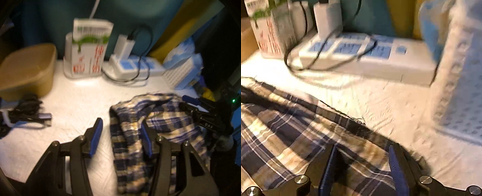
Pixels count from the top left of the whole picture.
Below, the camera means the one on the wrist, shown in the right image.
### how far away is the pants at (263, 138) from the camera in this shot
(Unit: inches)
~5.4 in

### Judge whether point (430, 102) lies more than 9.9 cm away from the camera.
Yes

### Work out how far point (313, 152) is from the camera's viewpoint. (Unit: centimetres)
~13.1 cm

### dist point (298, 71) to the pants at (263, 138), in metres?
~0.132 m

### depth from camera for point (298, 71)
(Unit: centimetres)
~24.4 cm

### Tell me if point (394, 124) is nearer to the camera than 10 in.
Yes

